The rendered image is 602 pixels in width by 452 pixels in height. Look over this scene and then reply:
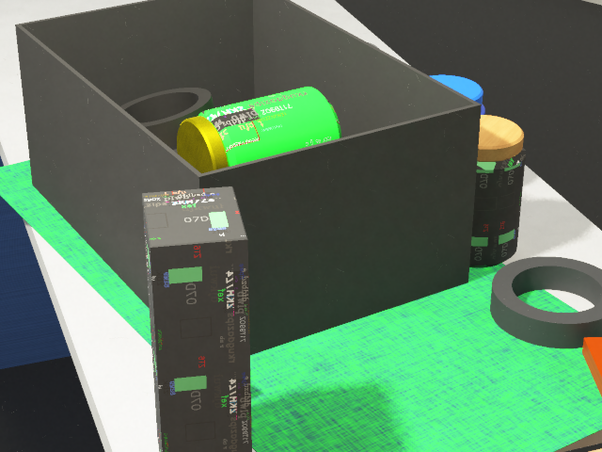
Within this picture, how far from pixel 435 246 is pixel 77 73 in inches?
13.48

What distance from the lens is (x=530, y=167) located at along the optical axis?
326.0 cm

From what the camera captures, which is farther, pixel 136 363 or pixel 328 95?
pixel 328 95

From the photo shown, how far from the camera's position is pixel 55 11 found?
5.847 ft

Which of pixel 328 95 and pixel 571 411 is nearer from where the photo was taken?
pixel 571 411

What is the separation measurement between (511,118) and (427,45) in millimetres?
578

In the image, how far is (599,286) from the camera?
110.4cm

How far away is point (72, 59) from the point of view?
1280mm

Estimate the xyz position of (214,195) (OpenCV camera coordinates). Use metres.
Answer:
(-0.057, -0.020, 0.857)

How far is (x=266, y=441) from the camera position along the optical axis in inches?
37.54

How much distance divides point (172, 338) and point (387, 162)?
11.29 inches

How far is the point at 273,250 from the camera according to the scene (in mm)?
1018

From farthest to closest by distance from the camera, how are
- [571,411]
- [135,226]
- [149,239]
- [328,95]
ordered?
[328,95] > [135,226] > [571,411] > [149,239]

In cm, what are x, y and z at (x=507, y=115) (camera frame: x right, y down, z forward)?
(56.0, -30.0, 354.3)

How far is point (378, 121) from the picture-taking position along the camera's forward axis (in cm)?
120.6

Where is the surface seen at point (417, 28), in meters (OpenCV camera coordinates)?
(0.369, -0.625, 4.142)

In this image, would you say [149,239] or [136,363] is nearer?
[149,239]

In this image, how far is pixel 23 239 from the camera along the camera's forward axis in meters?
2.376

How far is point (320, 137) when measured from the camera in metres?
1.142

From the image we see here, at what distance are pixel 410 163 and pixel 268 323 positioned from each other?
0.173 m

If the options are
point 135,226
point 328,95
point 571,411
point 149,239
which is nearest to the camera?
point 149,239

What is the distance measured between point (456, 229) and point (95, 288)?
0.318 meters

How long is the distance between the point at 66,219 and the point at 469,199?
0.395 m
